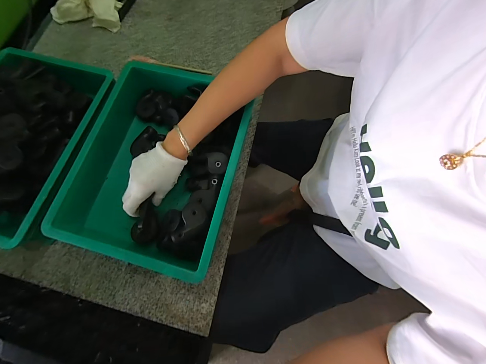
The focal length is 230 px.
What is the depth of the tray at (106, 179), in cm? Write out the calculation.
Endpoints: (186, 70), (124, 262)
Actual span ≈ 37.9 cm
Span in the image = √((186 − 124)² + (262 − 70)²) = 202 px
Depth = focal length × actual span ÷ span in the image = 230 × 37.9 ÷ 202 = 43.2 cm
